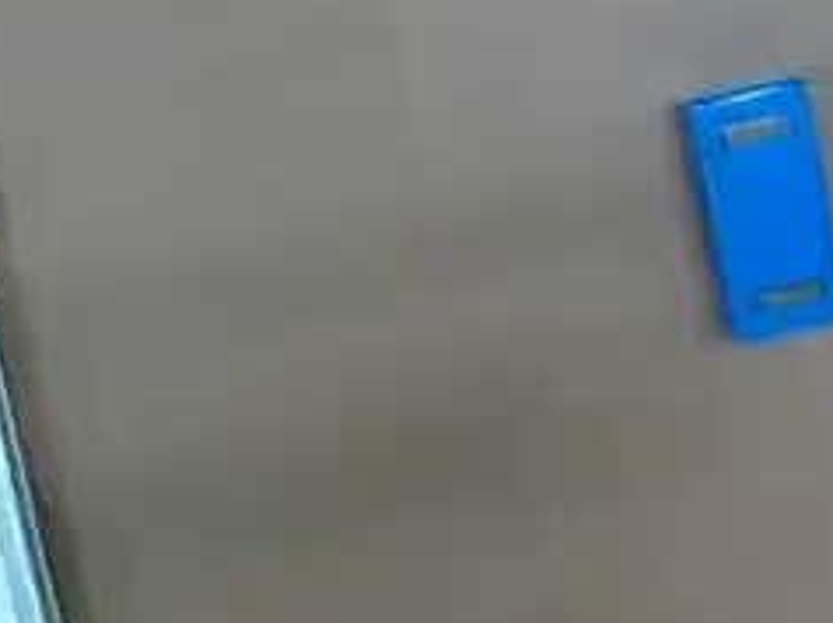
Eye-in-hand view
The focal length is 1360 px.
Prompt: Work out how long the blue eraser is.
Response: Around 0.106m, longest side.

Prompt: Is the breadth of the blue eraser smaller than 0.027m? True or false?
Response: False.

